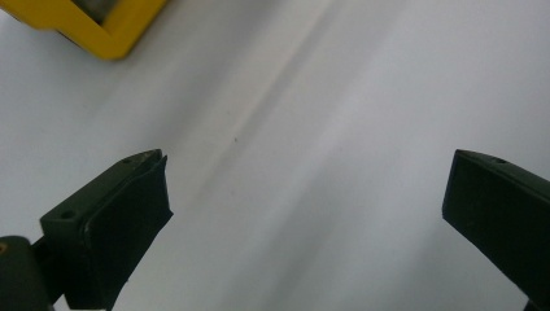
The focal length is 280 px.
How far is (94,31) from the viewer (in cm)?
17.6

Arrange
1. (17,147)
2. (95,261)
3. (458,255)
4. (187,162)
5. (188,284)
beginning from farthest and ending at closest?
(17,147), (187,162), (188,284), (458,255), (95,261)

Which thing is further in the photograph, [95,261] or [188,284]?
[188,284]

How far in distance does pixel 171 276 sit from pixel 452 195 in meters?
0.16

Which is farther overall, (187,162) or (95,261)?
(187,162)

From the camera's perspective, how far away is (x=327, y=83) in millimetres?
183

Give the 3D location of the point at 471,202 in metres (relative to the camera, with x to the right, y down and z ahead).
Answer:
(0.057, 0.014, 0.082)

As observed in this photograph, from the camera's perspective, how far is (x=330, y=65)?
0.609 feet

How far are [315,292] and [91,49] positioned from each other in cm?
20.4

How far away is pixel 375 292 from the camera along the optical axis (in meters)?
0.15

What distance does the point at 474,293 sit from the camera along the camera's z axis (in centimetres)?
14.0

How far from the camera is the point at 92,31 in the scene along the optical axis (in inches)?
6.90

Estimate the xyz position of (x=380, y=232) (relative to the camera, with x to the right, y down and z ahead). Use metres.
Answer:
(0.058, 0.042, 0.155)

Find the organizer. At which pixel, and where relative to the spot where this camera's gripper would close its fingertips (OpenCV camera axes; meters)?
(97, 26), offset (-0.121, -0.083, 0.064)

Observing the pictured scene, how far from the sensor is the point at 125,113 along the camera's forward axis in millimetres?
206

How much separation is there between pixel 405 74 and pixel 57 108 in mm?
255

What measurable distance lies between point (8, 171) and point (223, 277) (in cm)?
18.9

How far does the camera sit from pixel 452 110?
0.538 feet
